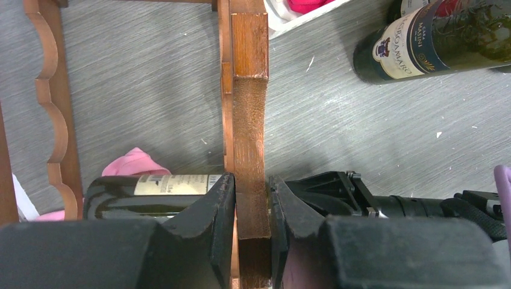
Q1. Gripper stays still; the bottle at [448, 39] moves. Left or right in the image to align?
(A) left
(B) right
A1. A

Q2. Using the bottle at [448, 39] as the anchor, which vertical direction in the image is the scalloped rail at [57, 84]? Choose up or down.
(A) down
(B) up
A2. A

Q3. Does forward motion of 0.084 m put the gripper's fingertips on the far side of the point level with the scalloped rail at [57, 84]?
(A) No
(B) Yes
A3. A

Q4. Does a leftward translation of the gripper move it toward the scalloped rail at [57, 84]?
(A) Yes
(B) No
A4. A

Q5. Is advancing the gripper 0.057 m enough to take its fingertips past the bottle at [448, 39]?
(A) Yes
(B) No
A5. B

